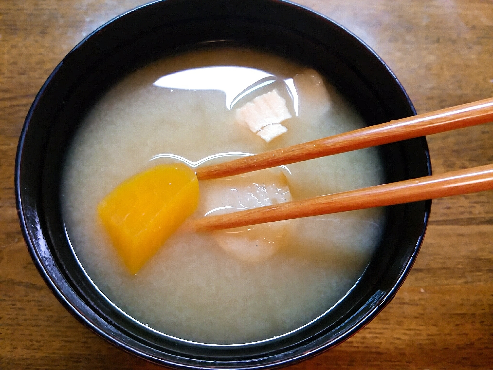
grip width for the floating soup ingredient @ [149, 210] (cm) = 2
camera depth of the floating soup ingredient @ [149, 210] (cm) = 15
